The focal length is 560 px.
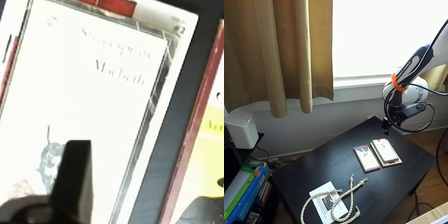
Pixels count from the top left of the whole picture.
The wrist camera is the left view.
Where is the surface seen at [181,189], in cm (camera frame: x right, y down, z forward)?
(5.3, 5.9, 42.8)

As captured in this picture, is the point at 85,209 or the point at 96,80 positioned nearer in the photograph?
the point at 85,209

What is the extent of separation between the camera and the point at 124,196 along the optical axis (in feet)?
1.411

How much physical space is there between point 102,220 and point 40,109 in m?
0.098

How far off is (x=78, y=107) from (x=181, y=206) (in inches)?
4.32

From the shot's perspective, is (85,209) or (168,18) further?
(168,18)

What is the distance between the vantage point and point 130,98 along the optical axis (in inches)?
16.30

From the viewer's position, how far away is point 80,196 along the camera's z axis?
12.8 cm

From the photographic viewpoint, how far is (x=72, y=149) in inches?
5.82

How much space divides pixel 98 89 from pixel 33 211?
0.991 feet

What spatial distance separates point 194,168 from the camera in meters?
0.423

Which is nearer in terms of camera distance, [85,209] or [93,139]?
[85,209]

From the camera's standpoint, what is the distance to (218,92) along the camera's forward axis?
41.2 cm

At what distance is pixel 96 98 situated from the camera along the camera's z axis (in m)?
0.418

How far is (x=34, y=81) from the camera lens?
41.6cm

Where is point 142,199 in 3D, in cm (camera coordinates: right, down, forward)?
(2.4, 6.8, 44.2)

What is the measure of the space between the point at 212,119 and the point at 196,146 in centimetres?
2.4
